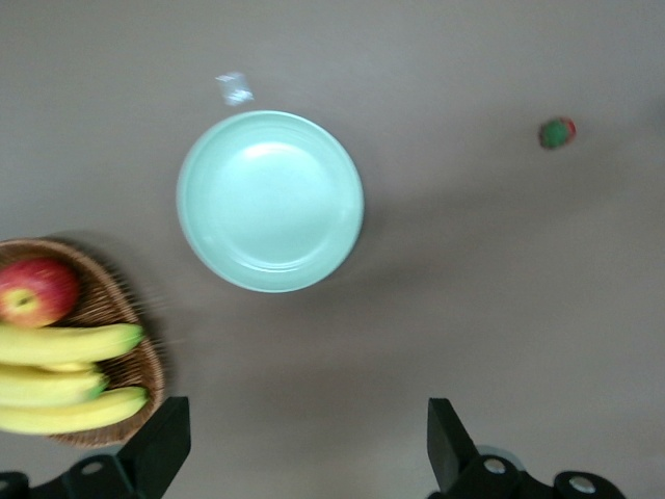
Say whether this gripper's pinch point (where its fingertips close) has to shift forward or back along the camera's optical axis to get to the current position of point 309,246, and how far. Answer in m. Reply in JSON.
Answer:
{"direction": "forward", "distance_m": 0.298}

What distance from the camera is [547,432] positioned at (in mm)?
544

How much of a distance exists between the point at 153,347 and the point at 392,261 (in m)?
0.319

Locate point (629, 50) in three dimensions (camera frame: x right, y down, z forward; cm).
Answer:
(30.6, -21.2, 41.7)

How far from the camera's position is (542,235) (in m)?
0.471

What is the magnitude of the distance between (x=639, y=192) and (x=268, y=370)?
491 mm

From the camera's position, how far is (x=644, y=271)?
0.483 m

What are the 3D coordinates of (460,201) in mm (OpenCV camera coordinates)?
(143, -60, 460)

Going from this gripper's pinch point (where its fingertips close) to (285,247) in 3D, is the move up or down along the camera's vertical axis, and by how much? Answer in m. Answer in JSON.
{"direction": "up", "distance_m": 0.069}

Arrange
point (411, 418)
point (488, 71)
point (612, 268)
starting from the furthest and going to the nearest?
point (411, 418) → point (612, 268) → point (488, 71)

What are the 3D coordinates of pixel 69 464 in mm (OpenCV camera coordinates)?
(-372, 293, 558)

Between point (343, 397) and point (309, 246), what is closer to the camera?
point (309, 246)

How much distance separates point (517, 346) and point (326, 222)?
0.291 meters

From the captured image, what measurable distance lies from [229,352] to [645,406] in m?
0.555

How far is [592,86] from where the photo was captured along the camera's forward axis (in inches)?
16.80

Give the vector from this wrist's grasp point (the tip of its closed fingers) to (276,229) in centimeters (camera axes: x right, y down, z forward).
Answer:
(-5.6, -9.0, 29.4)

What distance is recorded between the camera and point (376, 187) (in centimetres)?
45.5

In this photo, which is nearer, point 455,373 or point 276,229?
point 276,229

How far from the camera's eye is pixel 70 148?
1.451 ft

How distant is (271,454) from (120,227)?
0.360 metres

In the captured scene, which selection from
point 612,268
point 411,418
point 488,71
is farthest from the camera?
point 411,418

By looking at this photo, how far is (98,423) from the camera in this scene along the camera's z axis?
0.472 metres

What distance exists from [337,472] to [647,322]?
17.78 inches

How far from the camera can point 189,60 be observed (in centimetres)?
41.9

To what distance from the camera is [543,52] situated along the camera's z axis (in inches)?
16.44

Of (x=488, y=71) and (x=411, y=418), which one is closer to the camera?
(x=488, y=71)

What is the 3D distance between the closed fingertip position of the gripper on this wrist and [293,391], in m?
0.382
